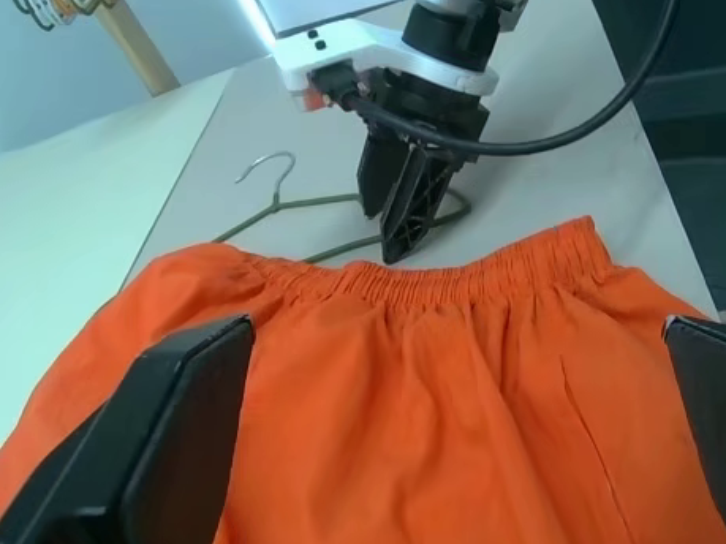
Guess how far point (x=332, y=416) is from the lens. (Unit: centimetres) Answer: 27.0 cm, roughly.
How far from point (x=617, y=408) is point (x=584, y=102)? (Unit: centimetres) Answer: I'd say 25.8 cm.
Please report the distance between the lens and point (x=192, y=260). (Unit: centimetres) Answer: That's 36.5 cm.
